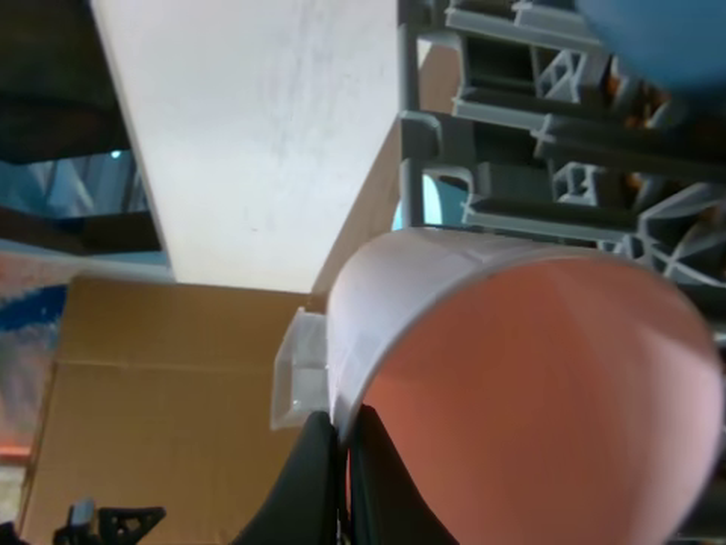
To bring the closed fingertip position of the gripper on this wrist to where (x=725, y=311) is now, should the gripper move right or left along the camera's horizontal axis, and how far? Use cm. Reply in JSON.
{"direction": "right", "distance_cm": 10.9}

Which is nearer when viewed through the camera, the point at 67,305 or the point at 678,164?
the point at 678,164

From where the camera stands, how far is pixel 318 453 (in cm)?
7.4

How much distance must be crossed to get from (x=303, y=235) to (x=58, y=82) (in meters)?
0.56

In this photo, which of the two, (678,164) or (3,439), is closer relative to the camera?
(678,164)

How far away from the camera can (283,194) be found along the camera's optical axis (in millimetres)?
847

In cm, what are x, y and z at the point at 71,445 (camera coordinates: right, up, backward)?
(-65.5, -38.9, -105.9)

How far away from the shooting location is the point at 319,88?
605mm

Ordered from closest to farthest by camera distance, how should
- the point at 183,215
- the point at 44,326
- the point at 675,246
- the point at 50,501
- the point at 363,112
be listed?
the point at 675,246, the point at 363,112, the point at 183,215, the point at 50,501, the point at 44,326

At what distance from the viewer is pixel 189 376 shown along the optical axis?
1185 mm

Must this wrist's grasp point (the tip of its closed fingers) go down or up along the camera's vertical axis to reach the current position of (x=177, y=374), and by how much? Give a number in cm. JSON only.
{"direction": "down", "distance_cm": 21.6}

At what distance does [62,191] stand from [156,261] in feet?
1.12

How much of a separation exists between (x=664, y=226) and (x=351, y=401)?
177mm

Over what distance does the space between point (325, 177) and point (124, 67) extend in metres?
0.33

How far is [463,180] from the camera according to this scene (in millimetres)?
274

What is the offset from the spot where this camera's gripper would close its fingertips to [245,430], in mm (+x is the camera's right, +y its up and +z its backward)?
(-279, -347, -1076)

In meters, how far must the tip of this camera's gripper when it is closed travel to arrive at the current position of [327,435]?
0.02

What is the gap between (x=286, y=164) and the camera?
761 millimetres

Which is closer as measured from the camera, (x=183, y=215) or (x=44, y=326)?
(x=183, y=215)

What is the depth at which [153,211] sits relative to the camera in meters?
0.93

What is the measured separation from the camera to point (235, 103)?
2.077ft

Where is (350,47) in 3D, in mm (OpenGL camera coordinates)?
(-15, 250, -543)

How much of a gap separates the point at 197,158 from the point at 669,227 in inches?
27.05

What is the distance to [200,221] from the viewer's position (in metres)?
0.95

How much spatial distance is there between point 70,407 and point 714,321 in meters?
1.25

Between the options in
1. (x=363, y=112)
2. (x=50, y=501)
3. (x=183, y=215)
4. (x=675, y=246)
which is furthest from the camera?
(x=50, y=501)

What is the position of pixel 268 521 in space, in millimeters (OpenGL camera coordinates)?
(-11, -29, -56)
